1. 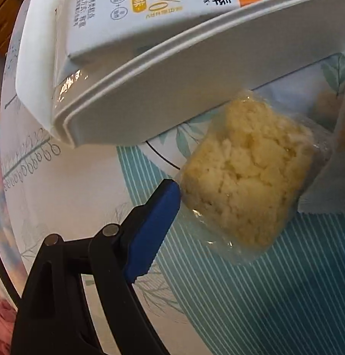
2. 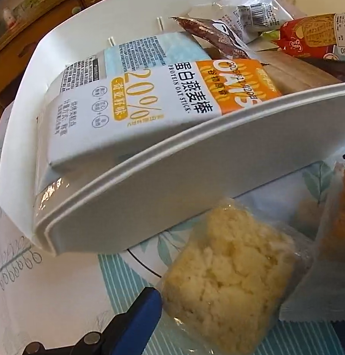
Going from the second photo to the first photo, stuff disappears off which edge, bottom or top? Top.
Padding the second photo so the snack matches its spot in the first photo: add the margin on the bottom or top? Bottom.
